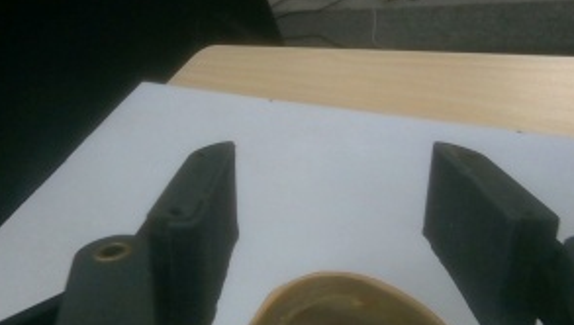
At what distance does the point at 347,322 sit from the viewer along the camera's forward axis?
150 millimetres

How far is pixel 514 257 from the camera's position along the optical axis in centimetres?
6.8

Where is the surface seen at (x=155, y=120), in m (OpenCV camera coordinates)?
(-0.131, -0.042, 0.427)

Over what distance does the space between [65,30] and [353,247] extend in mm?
1117

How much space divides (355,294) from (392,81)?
0.249 meters

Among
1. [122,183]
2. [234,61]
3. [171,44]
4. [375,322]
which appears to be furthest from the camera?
[171,44]

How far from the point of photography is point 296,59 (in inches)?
17.30

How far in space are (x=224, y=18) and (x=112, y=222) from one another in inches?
44.10

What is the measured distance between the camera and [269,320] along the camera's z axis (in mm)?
151

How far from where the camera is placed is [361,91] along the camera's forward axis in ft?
1.207

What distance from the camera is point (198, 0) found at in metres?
1.305

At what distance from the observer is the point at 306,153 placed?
1.044ft

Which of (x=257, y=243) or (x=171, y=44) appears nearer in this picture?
(x=257, y=243)

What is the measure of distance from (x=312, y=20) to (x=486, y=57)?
5.117 ft

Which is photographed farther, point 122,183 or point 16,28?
point 16,28

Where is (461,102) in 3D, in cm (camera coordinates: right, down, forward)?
(13.1, -4.5, 31.6)

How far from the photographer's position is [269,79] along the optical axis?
1.415ft

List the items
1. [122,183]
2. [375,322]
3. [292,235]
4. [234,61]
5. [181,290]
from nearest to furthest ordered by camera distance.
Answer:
[181,290] < [375,322] < [292,235] < [122,183] < [234,61]

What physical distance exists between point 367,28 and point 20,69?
45.65 inches

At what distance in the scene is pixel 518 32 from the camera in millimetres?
1299

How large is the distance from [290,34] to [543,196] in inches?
65.85

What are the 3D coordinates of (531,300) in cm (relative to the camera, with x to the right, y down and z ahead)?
(4.1, 2.3, 7.0)

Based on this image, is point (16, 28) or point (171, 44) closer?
point (16, 28)
